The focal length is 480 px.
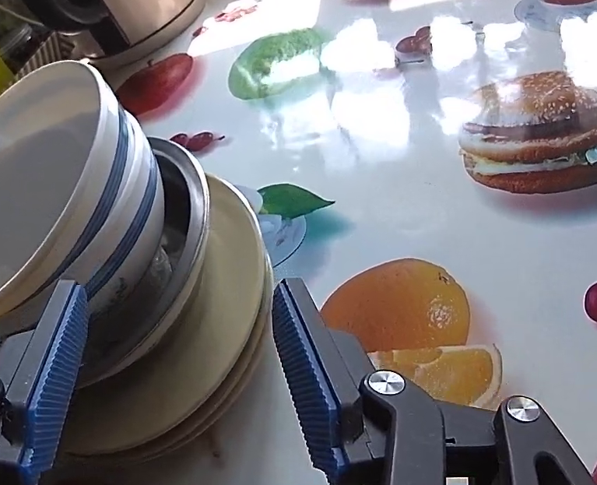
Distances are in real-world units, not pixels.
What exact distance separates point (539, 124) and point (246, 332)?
0.572ft

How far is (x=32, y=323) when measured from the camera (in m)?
0.13

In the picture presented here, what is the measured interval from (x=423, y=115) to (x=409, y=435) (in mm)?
207

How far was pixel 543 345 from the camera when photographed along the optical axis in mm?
163

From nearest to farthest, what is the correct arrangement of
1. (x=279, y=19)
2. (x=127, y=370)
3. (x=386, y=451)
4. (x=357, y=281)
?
1. (x=386, y=451)
2. (x=127, y=370)
3. (x=357, y=281)
4. (x=279, y=19)

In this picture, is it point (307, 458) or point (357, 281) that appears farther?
point (357, 281)

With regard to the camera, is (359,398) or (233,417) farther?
(233,417)

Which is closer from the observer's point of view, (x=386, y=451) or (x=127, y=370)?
(x=386, y=451)

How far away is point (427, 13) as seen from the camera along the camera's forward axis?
0.988ft

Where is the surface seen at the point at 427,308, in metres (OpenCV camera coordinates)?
(0.053, 0.028, 0.190)

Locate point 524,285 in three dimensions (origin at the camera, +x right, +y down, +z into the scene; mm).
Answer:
(93, 20, 180)

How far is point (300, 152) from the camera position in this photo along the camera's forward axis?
26.7 cm

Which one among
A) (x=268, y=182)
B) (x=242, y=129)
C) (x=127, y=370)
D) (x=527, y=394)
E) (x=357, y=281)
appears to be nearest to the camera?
(x=527, y=394)

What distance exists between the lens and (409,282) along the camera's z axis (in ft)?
0.65

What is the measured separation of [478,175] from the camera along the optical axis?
21.7 cm

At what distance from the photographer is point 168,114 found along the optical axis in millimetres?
337

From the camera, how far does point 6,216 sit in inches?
6.83

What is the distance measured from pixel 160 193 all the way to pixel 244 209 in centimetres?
4.4

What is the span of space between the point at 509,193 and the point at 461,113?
0.06m

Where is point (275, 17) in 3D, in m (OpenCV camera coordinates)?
(-0.013, -0.186, 0.370)

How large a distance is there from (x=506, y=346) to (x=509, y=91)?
0.461ft

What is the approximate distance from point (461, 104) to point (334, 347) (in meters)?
0.19

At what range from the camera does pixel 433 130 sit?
0.791ft
